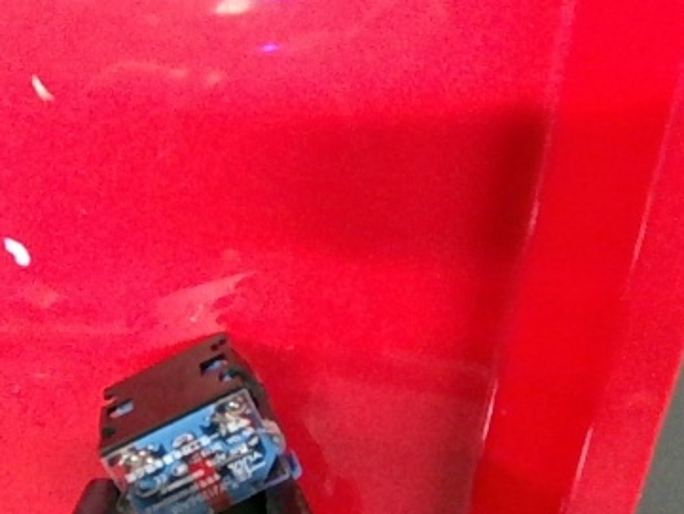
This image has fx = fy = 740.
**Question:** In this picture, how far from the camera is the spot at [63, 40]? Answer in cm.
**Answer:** 14.3 cm

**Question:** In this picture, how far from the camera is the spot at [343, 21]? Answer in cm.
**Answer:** 14.6 cm

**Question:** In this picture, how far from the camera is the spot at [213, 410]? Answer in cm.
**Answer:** 14.3 cm

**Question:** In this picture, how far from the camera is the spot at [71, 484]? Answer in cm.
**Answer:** 18.2 cm

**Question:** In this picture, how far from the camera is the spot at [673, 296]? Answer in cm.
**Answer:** 14.3 cm

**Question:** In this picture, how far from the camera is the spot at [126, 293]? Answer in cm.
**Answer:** 16.3 cm

